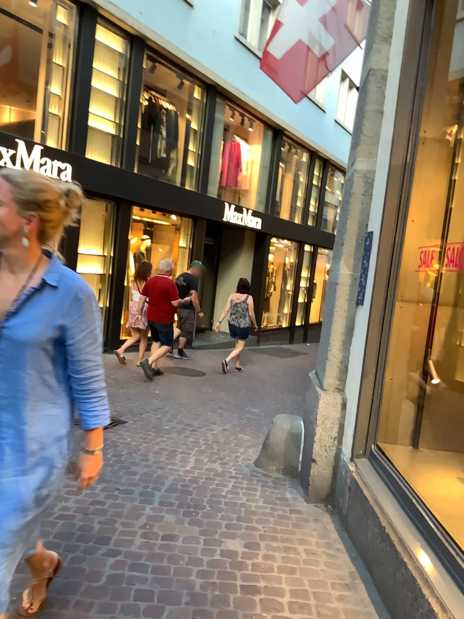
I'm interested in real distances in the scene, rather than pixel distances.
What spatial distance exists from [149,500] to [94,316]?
1860mm

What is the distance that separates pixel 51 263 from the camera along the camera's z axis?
1.56 meters

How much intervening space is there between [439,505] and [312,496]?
3.86ft

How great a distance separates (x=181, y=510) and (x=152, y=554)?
1.71 ft

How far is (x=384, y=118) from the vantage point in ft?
9.66

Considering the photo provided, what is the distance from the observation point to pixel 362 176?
322 cm

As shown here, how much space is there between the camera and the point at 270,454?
3.83m

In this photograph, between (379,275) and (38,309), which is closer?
(38,309)

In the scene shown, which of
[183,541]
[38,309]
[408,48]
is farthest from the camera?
[408,48]

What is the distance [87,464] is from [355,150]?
265cm

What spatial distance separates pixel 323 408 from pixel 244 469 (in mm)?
864

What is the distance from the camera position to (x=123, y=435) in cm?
428

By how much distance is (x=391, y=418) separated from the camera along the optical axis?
2998 mm

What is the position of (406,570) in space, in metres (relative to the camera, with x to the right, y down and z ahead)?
(0.69, 1.05, 2.01)

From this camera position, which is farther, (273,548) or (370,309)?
(370,309)

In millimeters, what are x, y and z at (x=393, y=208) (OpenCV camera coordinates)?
(920, -535, 2904)

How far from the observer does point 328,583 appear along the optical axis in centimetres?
236

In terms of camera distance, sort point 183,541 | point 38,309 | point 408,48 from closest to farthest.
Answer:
point 38,309 → point 183,541 → point 408,48

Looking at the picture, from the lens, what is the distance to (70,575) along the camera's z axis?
2.23 meters

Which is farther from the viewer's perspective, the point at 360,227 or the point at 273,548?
the point at 360,227

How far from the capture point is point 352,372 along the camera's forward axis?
128 inches

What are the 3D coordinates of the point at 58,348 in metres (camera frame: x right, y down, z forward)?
(-0.51, 0.13, 1.51)

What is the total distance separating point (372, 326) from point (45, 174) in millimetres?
2077
